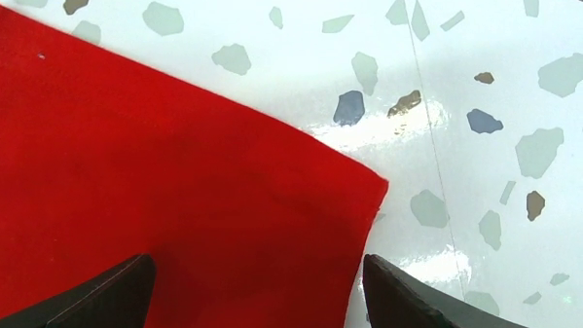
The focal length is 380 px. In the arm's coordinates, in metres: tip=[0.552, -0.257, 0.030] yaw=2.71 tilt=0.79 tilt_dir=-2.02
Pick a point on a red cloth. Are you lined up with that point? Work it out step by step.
Red cloth: pixel (99, 160)
Going straight down, the gripper lands at: (257, 258)
Gap right in the picture ≈ -0.061 m
Gap up in the picture ≈ 0.039 m
Picture right, in the arm's axes = (cos(yaw), sin(yaw)) = (cos(2.71), sin(2.71)) = (-0.908, 0.418)
Picture up, in the arm's axes = (-sin(yaw), cos(yaw)) = (-0.418, -0.908)
Move = gap right · picture right + gap up · picture up = -0.061 · (-0.908, 0.418) + 0.039 · (-0.418, -0.908) = (0.039, -0.061) m
New position = tip + move = (0.552, -0.257) + (0.039, -0.061) = (0.591, -0.318) m
Length of the move = √(0.039² + (-0.061)²) = 0.072 m
Lined up (within 0.02 m)? 0.072 ≥ 0.02, so no
